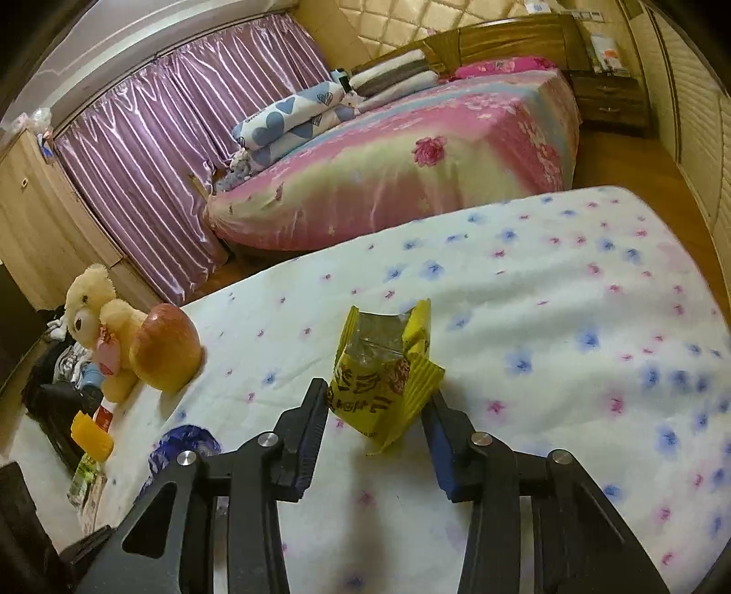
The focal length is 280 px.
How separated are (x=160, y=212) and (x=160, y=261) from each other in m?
0.370

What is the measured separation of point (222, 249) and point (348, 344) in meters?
2.123

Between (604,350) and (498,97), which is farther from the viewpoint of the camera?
(498,97)

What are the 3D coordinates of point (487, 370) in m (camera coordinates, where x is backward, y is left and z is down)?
(-0.113, -0.050, 0.024)

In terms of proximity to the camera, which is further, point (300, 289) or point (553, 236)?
point (300, 289)

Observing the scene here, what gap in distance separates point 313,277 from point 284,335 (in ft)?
0.199

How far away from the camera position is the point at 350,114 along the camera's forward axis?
1.252 metres

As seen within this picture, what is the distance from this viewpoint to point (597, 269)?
4.44 inches

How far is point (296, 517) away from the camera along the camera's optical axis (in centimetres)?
10.2

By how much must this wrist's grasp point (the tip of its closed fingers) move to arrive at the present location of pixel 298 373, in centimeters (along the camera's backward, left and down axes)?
(-3.7, 4.6, -0.1)

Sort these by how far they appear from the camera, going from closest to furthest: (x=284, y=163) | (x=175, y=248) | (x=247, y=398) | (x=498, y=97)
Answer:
(x=247, y=398) → (x=498, y=97) → (x=284, y=163) → (x=175, y=248)

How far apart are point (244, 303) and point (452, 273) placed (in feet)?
0.674

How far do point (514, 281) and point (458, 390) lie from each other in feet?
0.223

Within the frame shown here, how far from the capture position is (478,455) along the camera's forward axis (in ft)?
0.230

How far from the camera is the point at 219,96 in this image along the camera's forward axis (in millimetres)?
1449

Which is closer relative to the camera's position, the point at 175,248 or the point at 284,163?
the point at 284,163

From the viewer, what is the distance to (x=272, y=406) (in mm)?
157

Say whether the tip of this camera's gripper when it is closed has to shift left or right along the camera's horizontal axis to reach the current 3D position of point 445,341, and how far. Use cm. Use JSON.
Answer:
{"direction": "right", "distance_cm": 3.5}

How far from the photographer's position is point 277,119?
1.119 meters

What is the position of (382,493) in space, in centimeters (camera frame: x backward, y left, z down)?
(-9.7, -0.5, 7.2)

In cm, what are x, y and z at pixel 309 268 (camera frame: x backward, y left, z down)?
(-24.7, 5.6, -4.2)

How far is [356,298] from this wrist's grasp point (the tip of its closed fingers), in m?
0.075

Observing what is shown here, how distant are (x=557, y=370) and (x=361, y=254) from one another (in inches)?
6.54

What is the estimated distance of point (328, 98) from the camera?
3.771 feet

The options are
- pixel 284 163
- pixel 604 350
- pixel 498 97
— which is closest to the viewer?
pixel 604 350

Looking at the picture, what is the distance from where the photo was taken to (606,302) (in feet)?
0.328

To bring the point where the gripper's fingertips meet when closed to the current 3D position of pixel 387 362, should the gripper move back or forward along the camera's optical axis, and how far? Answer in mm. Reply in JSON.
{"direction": "back", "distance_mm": 29}
